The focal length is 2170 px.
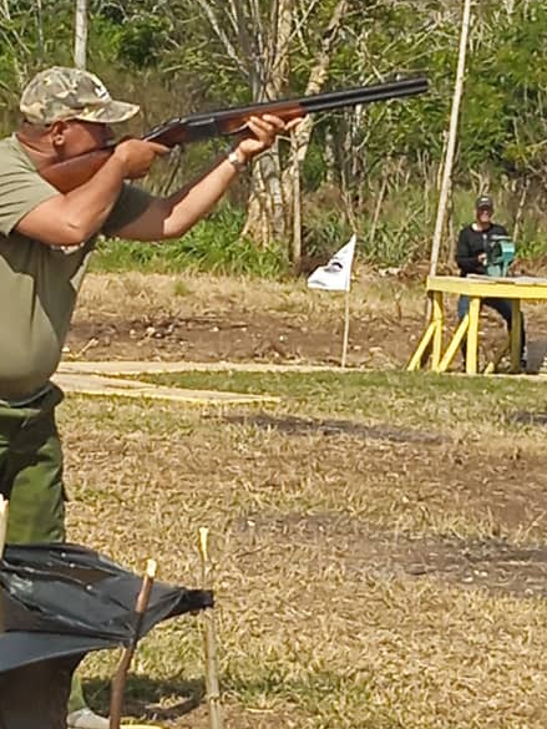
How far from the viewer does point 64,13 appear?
118 feet

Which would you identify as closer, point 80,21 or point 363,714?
point 363,714

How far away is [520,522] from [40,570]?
5.16 meters

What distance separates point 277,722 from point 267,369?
980 cm

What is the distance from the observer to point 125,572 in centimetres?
512

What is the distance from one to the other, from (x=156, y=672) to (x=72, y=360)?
31.7 ft

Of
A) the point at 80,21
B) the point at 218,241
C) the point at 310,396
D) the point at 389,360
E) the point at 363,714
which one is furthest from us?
the point at 80,21

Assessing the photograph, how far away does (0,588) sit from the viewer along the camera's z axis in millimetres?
5005

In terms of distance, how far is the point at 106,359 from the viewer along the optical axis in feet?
54.8

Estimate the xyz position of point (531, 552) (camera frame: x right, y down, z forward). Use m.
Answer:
(1.10, 0.80, 9.28)

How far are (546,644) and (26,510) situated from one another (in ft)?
7.65

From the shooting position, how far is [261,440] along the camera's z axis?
1191 centimetres

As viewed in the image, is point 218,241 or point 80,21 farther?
point 80,21

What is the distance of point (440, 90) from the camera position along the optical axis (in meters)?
29.5

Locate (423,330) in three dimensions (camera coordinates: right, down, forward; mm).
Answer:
(1380, -310, 20077)

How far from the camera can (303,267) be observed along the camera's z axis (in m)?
25.7

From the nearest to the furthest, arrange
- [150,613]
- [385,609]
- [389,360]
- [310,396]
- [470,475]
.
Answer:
[150,613], [385,609], [470,475], [310,396], [389,360]

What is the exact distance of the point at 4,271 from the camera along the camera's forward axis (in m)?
5.55

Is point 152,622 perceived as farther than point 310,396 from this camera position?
No

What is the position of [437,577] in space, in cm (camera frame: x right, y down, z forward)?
(64, 83, 851)

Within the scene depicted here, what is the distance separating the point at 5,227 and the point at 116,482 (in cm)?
495

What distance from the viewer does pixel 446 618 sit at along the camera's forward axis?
767cm

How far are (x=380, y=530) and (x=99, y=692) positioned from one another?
3.26 m
